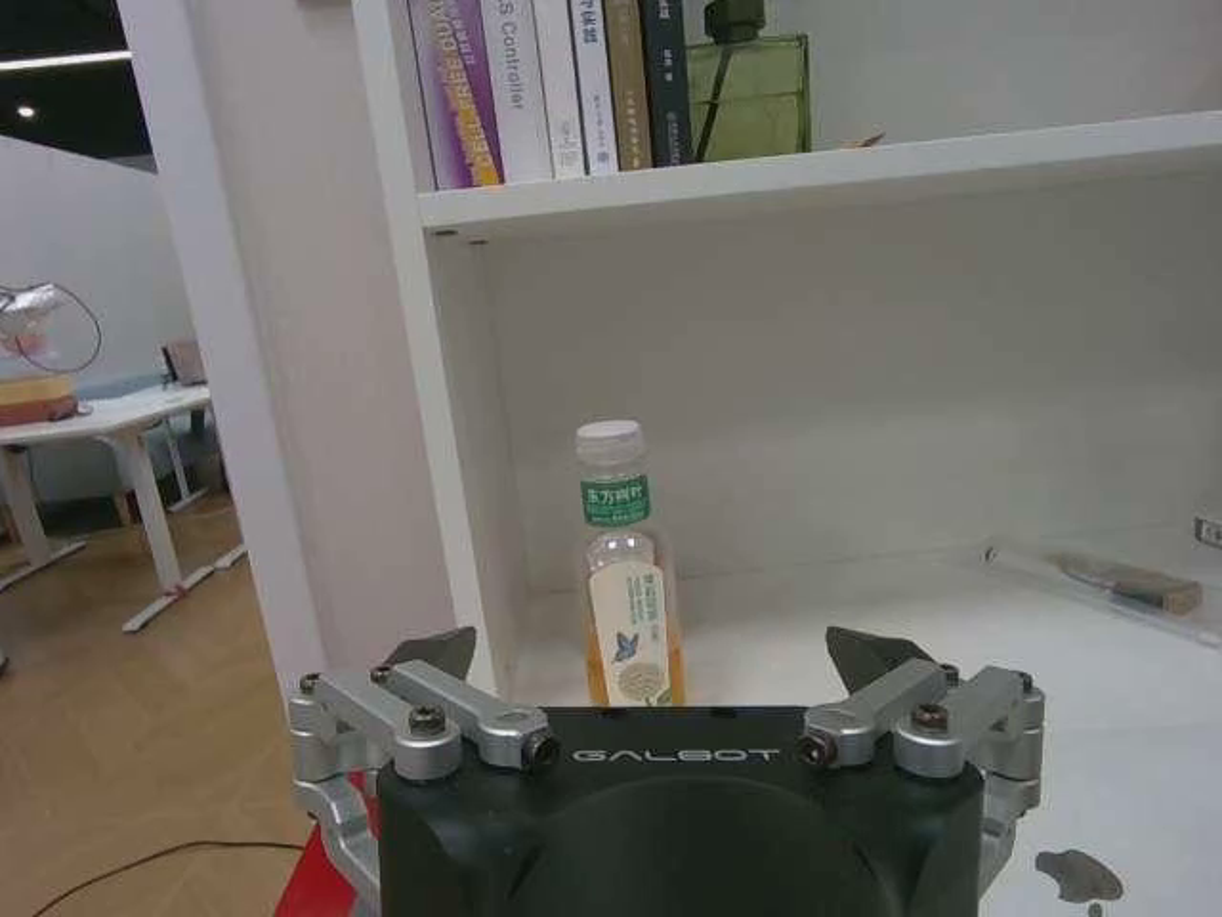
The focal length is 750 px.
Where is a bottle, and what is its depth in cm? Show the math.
Pixel: (634, 660)
Opposite edges: (581, 568), (670, 560)
Size in pixels = sqrt((670 - 581)**2 + (568 - 560)**2) = 89 px
True size ~ 5.4 cm
Distance from the camera = focal length * true size / size in pixels = 750 * 5.4 / 89 = 45.5 cm
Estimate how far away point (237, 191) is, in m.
0.638
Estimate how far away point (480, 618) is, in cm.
46.9
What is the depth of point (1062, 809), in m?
0.381
